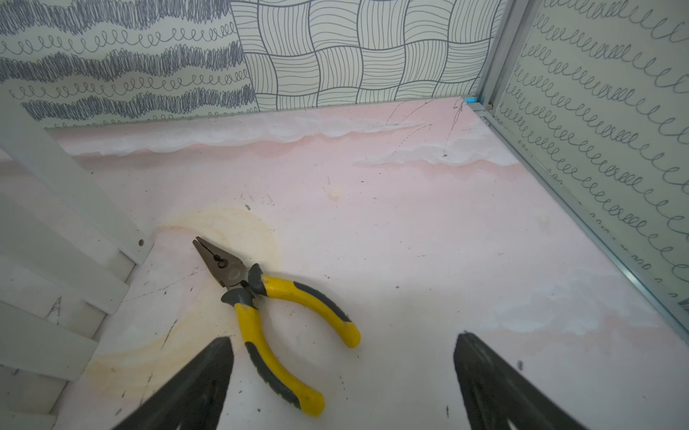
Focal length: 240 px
- camera-to-pixel (381, 333) distance: 17 centimetres
- pixel (75, 297) depth estimate: 16 centimetres
- farthest of pixel (180, 152) and pixel (377, 396): pixel (180, 152)
- pixel (455, 22) z-depth: 35 centimetres
- pixel (197, 188) depth: 27 centimetres
- distance between pixel (75, 297) and pixel (377, 396): 20 centimetres
- distance from pixel (180, 152) to pixel (455, 22): 42 centimetres
- pixel (345, 350) range from camera: 16 centimetres
